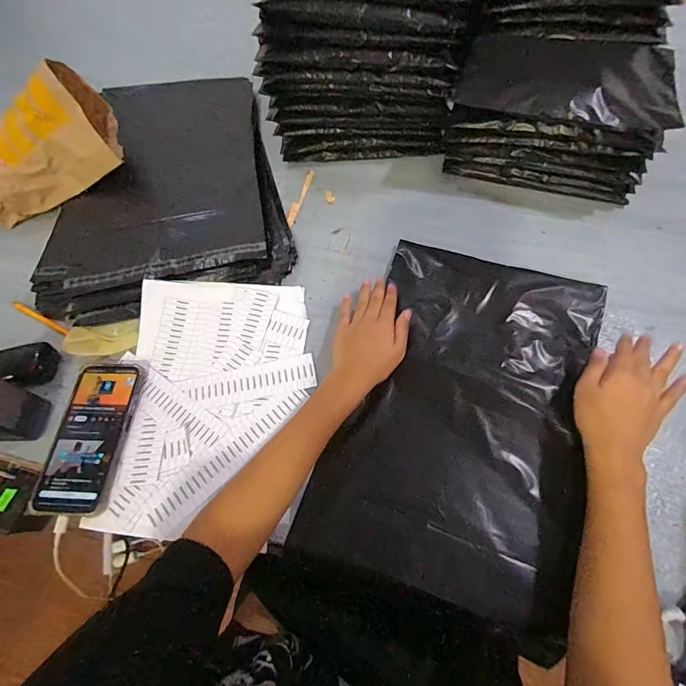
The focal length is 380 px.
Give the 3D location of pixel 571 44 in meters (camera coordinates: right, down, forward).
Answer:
(0.369, -0.482, 0.607)

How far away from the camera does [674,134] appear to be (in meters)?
0.664

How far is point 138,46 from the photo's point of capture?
1494 mm

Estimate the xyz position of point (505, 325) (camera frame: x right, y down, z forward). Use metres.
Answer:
(0.197, -0.021, 0.457)

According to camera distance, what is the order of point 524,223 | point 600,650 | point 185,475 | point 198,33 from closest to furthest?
point 600,650 < point 185,475 < point 524,223 < point 198,33

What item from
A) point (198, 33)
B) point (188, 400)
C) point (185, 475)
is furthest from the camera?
point (198, 33)

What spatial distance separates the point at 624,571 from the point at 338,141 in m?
0.645

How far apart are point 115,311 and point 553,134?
0.637 metres

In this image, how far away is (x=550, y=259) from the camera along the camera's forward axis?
0.544 meters

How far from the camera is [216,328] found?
50.1 cm

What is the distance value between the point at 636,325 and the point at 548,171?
252 mm

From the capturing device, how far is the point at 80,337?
1.583ft

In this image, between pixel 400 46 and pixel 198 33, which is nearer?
pixel 400 46

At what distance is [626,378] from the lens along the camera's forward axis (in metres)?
0.379

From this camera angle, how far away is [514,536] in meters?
0.377

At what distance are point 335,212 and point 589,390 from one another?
16.76 inches

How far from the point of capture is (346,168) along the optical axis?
25.30 inches

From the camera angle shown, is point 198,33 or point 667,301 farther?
point 198,33

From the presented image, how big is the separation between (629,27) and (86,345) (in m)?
0.917

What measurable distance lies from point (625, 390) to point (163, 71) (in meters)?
2.006

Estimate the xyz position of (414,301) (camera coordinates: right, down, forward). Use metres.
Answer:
(0.092, -0.053, 0.482)

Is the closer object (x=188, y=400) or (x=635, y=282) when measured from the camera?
(x=188, y=400)

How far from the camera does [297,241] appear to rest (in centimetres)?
56.6
